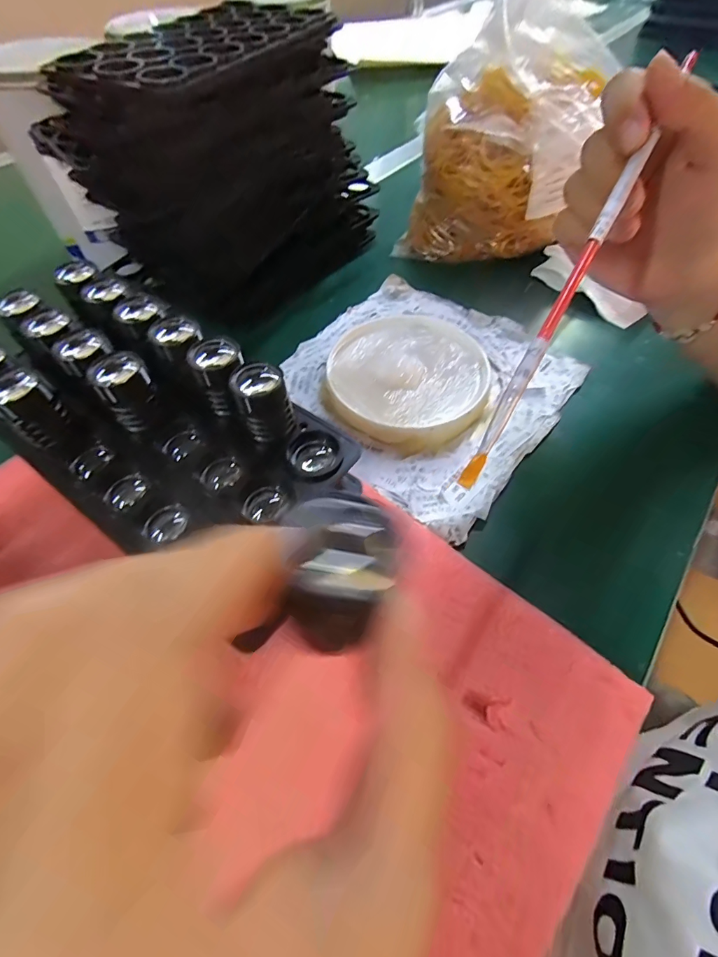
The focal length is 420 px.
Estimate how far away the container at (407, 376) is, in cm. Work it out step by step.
Opposite edges: (323, 382), (491, 382)
Physical span ≈ 12.7 cm
Apparent span = 491 − 323 = 168 px
Distance = focal length × physical span / apparent span = 420 × 12.7 / 168 = 31.8 cm
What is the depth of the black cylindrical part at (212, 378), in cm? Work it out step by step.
Opposite edges: (221, 338), (221, 418)
Physical span ≈ 3.8 cm
Apparent span = 418 − 338 = 80 px
Distance = focal length × physical span / apparent span = 420 × 3.8 / 80 = 19.9 cm
